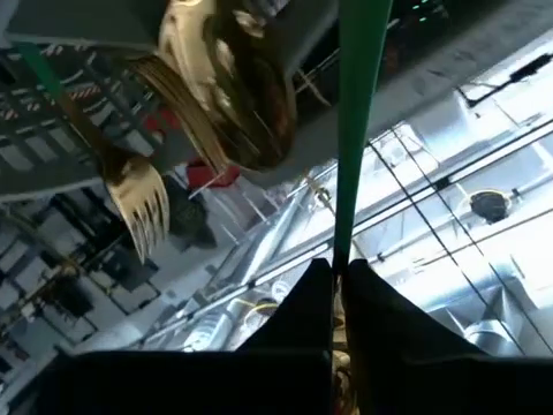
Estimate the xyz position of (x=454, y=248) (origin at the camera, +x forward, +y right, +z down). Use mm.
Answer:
(3323, 1639, 378)

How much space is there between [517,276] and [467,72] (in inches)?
136.81

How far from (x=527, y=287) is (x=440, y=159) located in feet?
4.218

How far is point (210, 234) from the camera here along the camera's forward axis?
3.946 metres

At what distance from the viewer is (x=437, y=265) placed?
3.342m

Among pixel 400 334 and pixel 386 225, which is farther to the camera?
pixel 386 225

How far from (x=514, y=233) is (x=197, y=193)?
113.03 inches

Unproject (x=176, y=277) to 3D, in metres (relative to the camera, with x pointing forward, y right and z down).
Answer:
(4.675, -1.229, 0.868)

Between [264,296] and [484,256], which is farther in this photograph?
[264,296]

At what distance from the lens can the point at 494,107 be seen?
3197 millimetres

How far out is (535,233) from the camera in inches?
116.32

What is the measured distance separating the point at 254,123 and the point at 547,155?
145.31 inches

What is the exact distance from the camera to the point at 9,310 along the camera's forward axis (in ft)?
14.584

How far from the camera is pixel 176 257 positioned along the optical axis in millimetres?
4441

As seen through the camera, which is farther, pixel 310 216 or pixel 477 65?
pixel 310 216

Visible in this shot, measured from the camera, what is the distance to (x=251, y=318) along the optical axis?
4529mm

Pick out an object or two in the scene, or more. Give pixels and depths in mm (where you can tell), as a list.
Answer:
- slim green handle (358, 127)
- gold spoon bowl (228, 85): 121 mm

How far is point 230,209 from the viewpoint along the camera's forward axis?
3.776m
